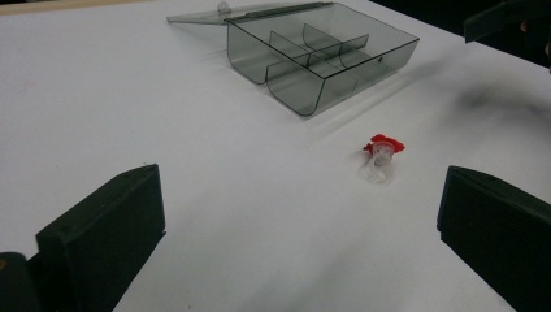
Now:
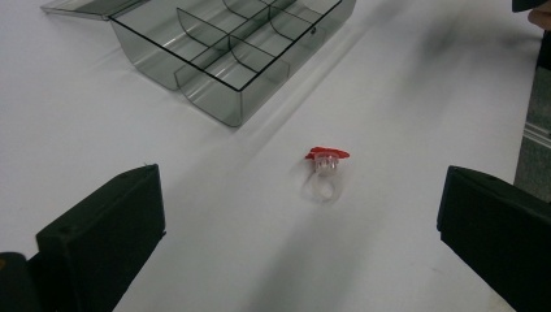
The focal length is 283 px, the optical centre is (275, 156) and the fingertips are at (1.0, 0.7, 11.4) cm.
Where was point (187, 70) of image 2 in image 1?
[280, 67]
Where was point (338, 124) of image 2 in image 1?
[391, 133]
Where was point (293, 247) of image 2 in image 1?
[343, 217]
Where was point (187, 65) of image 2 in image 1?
[284, 59]
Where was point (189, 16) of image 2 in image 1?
[281, 38]
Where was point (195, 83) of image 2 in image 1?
[282, 81]
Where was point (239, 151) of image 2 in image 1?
[308, 134]
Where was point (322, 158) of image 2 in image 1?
[380, 146]
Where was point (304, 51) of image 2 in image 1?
[364, 81]
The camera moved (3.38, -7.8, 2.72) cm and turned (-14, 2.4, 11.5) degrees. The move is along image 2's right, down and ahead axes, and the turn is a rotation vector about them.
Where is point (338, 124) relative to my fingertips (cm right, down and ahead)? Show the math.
In image 1: (391, 133)
Lens distortion: small
Corrected for the turn = (391, 133) rotated by (14, -2.4, -11.5) degrees = (370, 39)
Shift in y = 39 - 124 = -85 px
Pixels from centre = 39 - 156 = -117 px
Depth = (focal length * move down - pixels from centre * move ahead) / shift = (283 * (-7.8) - (-117) * 2.72) / (-85) = (-2207.4 - (-318.24)) / (-85) = -1889.16 / (-85) = 22.2 cm
Right of the camera = (x - centre x) * depth / focal length = (338 - 275) * 22.2 / 283 = 4.9 cm
Down from the camera = (y - centre y) * depth / focal length = (124 - 156) * 22.2 / 283 = -2.5 cm
Offset = (right, down, depth) - fingertips = (4.9, -2.5, 22.2) - (1.0, 0.7, 11.4) = (3.9, -3.2, 10.8) cm
Would closing now pinch that exact spot? no
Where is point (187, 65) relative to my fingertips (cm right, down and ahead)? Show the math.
In image 1: (284, 59)
Lens distortion: small
Corrected for the turn = (284, 59) rotated by (14, -2.4, -11.5) degrees = (243, -25)
Shift in y = -25 - 65 = -90 px
Pixels from centre = -25 - 156 = -181 px
Depth = (focal length * move down - pixels from centre * move ahead) / shift = (283 * (-7.8) - (-181) * 2.72) / (-90) = (-2207.4 - (-492.32)) / (-90) = -1715.08 / (-90) = 19.1 cm
Right of the camera = (x - centre x) * depth / focal length = (187 - 275) * 19.1 / 283 = -5.9 cm
Down from the camera = (y - centre y) * depth / focal length = (65 - 156) * 19.1 / 283 = -6.1 cm
Offset = (right, down, depth) - fingertips = (-5.9, -6.1, 19.1) - (1.0, 0.7, 11.4) = (-6.9, -6.8, 7.7) cm
Would closing now pinch that exact spot? no
